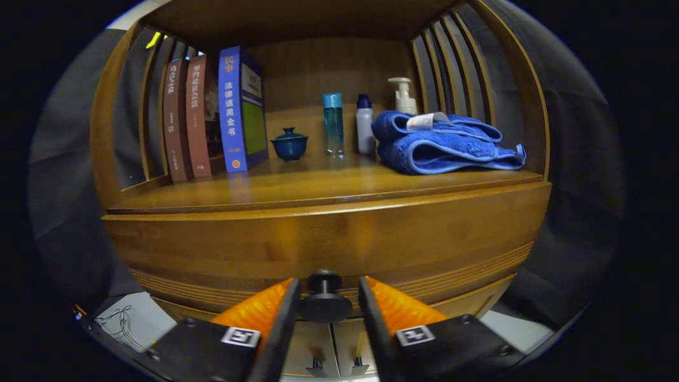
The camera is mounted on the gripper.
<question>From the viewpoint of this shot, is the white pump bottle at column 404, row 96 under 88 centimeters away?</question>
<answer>yes</answer>
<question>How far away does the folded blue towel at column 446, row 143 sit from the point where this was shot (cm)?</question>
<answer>Close to 18.3 centimeters.</answer>
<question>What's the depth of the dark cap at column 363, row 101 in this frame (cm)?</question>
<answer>It's roughly 36.7 centimeters from the lens.</answer>
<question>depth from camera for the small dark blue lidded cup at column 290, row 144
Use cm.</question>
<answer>Looks like 35.2 centimeters.</answer>
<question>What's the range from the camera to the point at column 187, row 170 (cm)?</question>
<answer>Estimated at 28.3 centimeters.</answer>
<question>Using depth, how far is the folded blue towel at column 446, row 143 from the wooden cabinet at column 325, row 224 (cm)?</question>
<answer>Roughly 15.0 centimeters.</answer>
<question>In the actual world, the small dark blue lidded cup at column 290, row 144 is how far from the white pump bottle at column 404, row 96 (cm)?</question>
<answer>My estimate is 24.5 centimeters.</answer>
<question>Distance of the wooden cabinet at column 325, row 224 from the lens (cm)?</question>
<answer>It's about 12.8 centimeters away.</answer>
